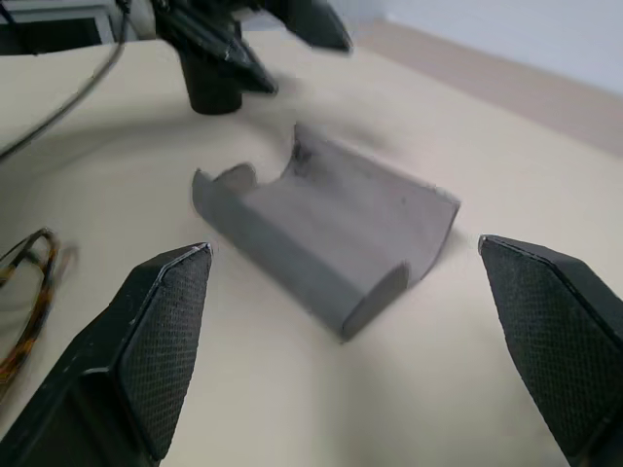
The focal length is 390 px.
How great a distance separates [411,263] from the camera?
0.822 ft

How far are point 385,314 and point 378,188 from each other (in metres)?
0.11

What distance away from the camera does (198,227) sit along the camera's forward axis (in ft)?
0.92

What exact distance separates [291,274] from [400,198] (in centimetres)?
10.7

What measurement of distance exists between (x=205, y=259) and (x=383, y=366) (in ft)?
0.43

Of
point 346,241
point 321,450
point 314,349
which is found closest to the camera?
point 321,450

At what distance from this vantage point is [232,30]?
8.87 inches

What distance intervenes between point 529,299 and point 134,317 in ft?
0.25

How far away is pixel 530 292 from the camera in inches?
3.08

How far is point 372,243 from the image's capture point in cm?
26.5

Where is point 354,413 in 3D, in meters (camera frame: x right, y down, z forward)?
(0.021, 0.084, 0.174)

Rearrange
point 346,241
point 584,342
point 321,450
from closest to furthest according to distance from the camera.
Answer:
point 584,342 → point 321,450 → point 346,241

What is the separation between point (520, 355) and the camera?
0.08 m

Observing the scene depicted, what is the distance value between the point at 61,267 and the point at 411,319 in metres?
0.22

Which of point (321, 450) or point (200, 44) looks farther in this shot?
point (200, 44)

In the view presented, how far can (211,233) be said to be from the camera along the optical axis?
10.82 inches

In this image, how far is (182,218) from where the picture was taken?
288 millimetres

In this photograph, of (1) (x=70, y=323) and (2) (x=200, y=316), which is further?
(1) (x=70, y=323)

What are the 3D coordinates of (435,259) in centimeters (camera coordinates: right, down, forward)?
(8.4, 1.9, 25.3)

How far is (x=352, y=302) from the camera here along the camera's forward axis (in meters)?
0.20

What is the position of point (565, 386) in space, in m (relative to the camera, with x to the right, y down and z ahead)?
(0.045, 0.028, 0.067)

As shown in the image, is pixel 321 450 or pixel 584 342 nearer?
pixel 584 342

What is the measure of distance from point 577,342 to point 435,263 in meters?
0.19
